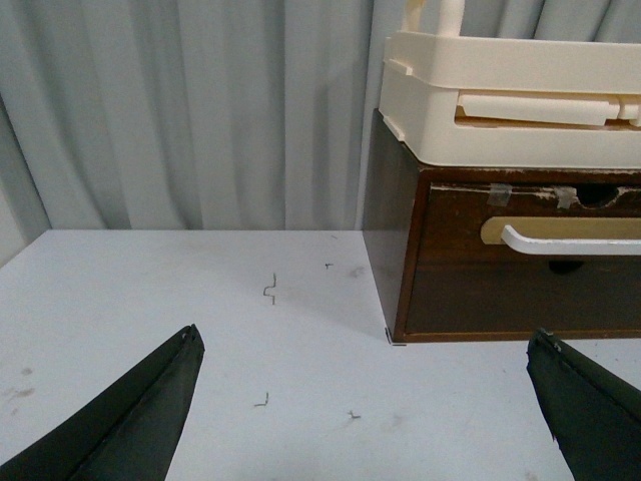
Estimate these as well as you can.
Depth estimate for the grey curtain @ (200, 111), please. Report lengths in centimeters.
57.8 centimeters
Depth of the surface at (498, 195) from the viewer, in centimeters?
36.6 centimeters
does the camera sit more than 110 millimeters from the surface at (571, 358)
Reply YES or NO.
NO
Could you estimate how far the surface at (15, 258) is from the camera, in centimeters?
60.9 centimeters
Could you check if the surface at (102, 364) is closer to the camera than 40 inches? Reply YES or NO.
YES
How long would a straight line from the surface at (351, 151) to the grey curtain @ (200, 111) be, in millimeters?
231 millimeters
